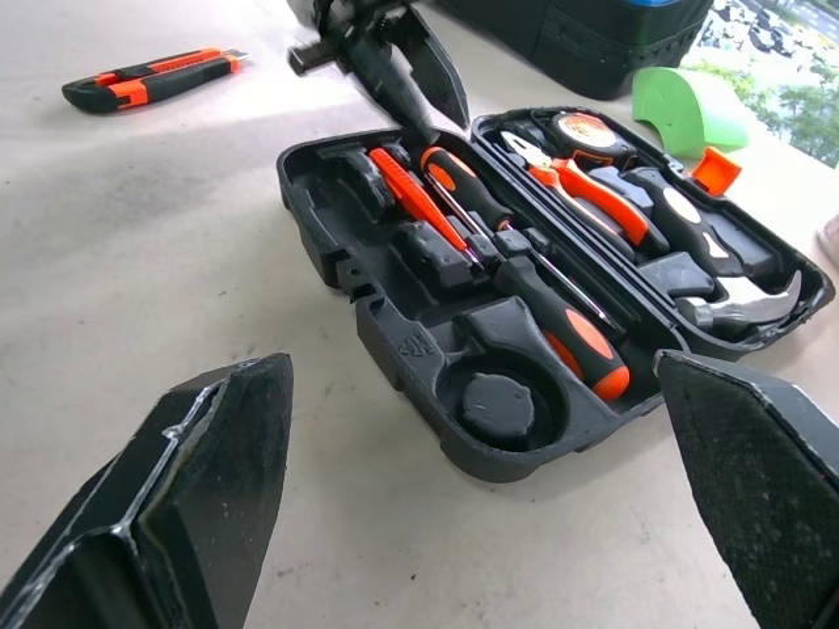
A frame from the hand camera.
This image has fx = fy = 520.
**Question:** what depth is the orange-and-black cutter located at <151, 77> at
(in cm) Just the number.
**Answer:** 37.5

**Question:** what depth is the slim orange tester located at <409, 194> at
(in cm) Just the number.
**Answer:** 31.2

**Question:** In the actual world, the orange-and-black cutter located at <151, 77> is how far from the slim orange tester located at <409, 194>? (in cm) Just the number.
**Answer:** 22.4

